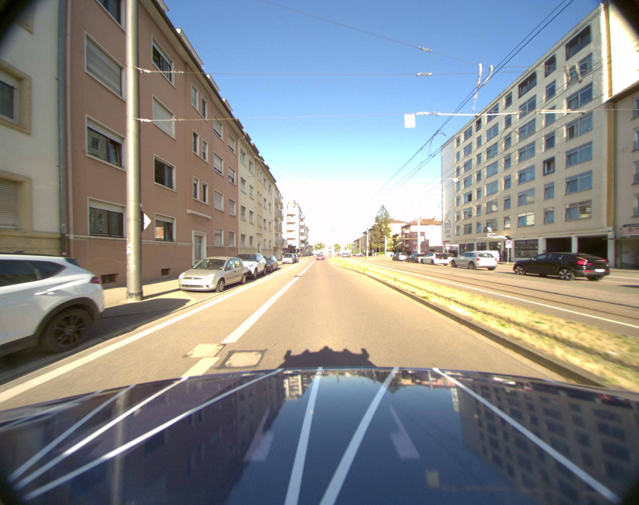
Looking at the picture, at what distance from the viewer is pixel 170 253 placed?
12.9 meters

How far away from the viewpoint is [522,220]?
98.8 feet

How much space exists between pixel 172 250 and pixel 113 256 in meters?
3.66

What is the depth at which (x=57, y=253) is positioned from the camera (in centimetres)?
749

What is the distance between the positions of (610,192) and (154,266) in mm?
36523

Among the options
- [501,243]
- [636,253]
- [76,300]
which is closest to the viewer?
[76,300]

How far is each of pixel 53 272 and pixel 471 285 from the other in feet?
47.1

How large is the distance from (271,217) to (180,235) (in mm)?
24284

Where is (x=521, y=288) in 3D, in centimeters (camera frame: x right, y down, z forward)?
(918, 154, 1025)

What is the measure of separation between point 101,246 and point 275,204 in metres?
32.9

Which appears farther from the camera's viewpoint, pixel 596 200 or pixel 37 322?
pixel 596 200

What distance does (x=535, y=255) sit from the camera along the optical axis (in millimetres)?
30698

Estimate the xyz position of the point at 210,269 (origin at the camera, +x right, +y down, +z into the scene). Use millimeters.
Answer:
(-5371, 716, 10890)

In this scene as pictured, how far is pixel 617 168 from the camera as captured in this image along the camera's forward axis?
1995cm

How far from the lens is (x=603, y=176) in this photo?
20.6 meters

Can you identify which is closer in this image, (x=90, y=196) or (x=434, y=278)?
(x=90, y=196)

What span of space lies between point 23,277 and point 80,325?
112 cm

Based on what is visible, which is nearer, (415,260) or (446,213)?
(415,260)

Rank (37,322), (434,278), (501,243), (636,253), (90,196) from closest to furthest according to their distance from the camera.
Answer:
(37,322), (90,196), (434,278), (636,253), (501,243)

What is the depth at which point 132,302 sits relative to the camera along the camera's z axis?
6981mm

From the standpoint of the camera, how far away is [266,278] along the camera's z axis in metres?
15.9

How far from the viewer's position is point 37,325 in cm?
334

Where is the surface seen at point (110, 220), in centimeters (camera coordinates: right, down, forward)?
(-904, -148, 965)
